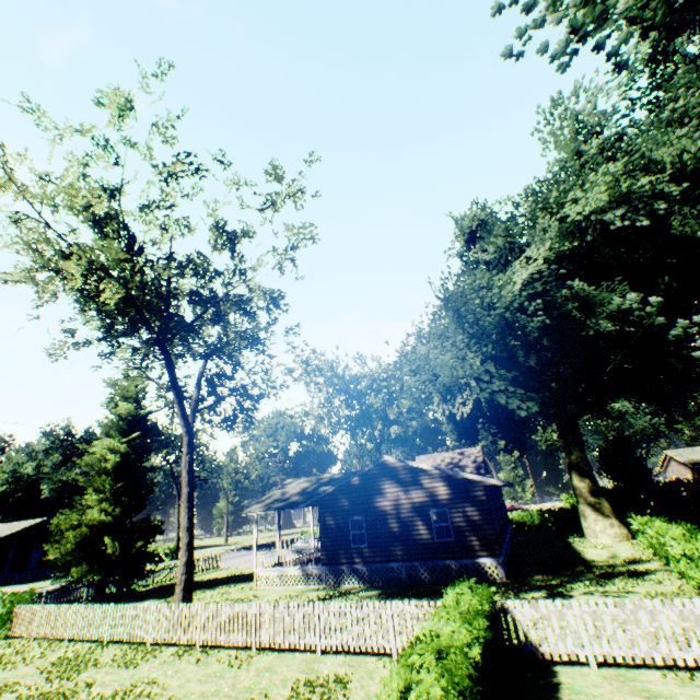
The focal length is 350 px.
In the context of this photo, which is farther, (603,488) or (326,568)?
(603,488)

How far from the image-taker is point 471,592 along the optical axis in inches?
375

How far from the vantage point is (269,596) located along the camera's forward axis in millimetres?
19656

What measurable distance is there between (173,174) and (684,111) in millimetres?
23915

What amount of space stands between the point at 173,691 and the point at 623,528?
83.8ft

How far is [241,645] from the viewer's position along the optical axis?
12.5 metres

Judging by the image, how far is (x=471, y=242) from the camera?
2731 cm

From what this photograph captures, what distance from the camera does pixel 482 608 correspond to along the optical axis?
7906mm

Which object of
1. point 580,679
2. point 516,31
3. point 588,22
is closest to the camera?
point 588,22

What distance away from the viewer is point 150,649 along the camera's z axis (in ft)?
43.3

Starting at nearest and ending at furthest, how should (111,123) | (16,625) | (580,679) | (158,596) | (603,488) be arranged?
(580,679) → (111,123) → (16,625) → (158,596) → (603,488)

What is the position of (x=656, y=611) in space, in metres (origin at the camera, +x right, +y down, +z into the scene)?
(7.25, 6.19, 8.27)

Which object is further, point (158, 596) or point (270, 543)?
point (270, 543)

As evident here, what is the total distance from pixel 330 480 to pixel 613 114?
2866 cm

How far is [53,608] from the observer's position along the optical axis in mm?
16234

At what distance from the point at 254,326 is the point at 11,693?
19.9 meters

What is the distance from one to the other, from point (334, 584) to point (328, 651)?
10018 mm

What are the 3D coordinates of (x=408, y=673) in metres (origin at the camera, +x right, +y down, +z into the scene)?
(0.90, 4.97, 5.38)

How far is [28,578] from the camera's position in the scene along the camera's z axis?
40719 mm

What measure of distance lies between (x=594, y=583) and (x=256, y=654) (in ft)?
46.4

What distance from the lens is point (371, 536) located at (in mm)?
20422

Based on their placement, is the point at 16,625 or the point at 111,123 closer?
the point at 111,123

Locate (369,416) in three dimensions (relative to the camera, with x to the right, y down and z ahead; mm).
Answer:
(2575, 8904, 47094)
